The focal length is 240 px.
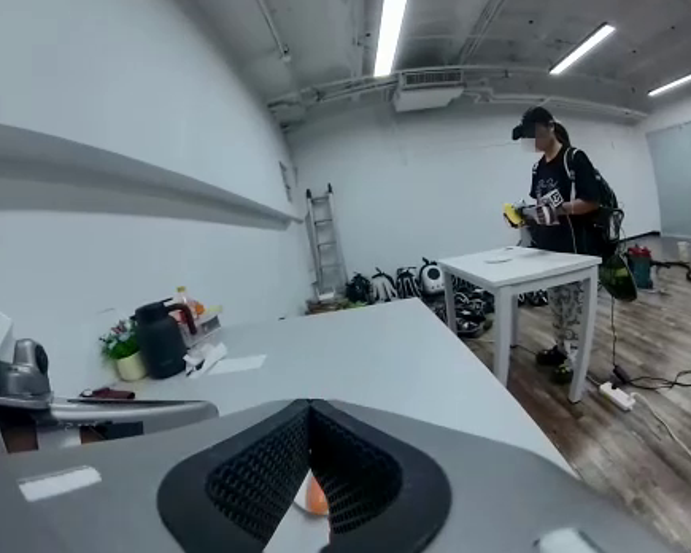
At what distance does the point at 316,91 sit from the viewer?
242.3 cm

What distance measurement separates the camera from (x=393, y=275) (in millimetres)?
3372

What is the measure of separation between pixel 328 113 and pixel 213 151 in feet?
8.478

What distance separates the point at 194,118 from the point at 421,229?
2.946m

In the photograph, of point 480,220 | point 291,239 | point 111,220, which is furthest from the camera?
point 480,220

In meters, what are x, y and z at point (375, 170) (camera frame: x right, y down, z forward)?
(0.439, -1.457, 3.197)

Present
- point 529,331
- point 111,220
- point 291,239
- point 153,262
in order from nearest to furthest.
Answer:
1. point 111,220
2. point 153,262
3. point 529,331
4. point 291,239

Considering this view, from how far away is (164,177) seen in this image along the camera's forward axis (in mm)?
777

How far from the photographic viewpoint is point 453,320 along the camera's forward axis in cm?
161.8

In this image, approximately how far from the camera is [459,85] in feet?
8.157

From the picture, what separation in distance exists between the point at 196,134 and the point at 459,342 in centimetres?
143.0

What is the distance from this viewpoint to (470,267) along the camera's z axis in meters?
1.156

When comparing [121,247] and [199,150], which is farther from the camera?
[199,150]

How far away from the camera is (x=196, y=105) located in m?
1.005

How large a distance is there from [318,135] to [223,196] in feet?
7.931

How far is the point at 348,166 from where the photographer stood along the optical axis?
10.488 feet

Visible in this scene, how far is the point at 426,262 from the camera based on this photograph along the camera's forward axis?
3002 mm

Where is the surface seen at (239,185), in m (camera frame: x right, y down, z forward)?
(-0.683, -0.602, 1.415)

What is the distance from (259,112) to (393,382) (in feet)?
8.900

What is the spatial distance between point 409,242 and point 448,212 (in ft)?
2.334

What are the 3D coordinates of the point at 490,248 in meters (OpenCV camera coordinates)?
(2.094, -0.395, 3.279)

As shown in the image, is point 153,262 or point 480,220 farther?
point 480,220

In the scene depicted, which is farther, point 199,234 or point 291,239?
point 291,239
